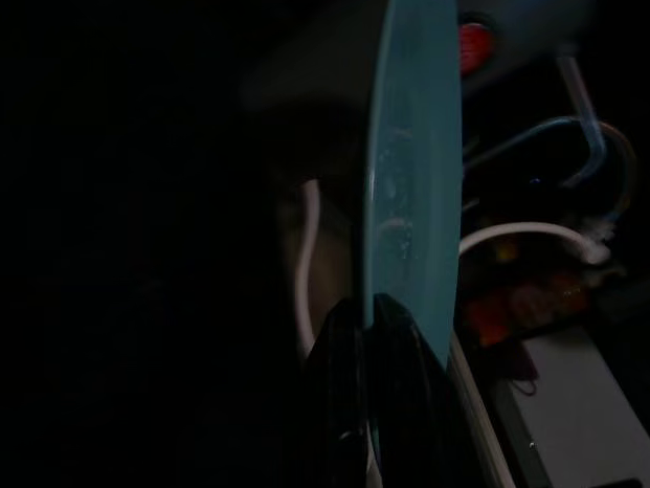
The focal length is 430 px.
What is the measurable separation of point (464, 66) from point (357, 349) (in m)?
0.277

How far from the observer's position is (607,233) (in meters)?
0.500

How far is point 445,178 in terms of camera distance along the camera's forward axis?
0.753 ft

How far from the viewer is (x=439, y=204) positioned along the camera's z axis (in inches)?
9.05

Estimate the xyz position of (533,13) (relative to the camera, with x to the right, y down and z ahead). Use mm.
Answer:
(138, -153, 280)

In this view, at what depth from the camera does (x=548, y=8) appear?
27.9cm

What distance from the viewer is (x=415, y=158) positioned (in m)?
0.207

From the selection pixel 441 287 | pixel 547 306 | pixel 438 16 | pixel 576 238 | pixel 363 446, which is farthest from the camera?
pixel 547 306

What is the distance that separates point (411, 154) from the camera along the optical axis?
0.204m

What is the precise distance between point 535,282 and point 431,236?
0.590 m

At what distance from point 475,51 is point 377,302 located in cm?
26.5

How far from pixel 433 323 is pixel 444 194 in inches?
2.71

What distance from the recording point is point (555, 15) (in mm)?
283

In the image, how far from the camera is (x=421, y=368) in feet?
0.252

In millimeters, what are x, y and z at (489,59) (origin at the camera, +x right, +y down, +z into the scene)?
(117, -131, 301)

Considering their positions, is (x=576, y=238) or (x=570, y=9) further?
(x=576, y=238)

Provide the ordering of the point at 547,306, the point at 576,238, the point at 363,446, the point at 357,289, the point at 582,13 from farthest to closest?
the point at 547,306 > the point at 576,238 > the point at 582,13 > the point at 357,289 > the point at 363,446

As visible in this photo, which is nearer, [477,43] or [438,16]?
[438,16]

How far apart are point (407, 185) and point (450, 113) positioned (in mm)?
47

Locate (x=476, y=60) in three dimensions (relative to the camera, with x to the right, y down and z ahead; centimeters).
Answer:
(10.7, -13.0, 29.9)

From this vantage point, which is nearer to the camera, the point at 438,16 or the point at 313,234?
the point at 438,16

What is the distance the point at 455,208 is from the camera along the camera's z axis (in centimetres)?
23.8
